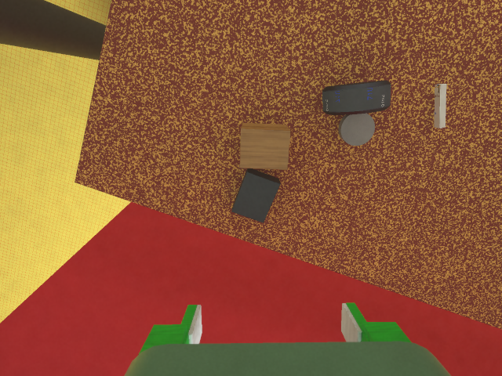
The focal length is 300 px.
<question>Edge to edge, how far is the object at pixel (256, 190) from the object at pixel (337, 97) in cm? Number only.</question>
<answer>11.9</answer>
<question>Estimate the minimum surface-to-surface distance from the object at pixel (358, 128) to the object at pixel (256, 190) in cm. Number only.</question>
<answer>11.3</answer>
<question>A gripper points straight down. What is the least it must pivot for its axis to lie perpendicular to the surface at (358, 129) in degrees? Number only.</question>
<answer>0</answer>
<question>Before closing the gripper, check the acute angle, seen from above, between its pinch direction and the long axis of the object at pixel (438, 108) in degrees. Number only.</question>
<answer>81</answer>
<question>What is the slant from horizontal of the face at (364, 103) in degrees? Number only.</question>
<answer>3</answer>
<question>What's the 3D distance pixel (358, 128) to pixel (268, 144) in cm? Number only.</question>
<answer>14.5</answer>
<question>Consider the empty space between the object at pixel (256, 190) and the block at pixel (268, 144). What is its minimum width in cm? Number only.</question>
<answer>1.6</answer>
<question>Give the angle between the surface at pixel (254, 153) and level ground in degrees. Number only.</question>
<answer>0</answer>
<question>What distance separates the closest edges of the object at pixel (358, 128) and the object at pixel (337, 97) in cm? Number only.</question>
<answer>0.5</answer>
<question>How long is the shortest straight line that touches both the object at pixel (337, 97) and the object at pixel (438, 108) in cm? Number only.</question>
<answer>8.6</answer>
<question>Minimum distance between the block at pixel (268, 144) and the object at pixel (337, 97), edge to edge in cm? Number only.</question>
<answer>5.2</answer>
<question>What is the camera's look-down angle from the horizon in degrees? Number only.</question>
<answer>72</answer>
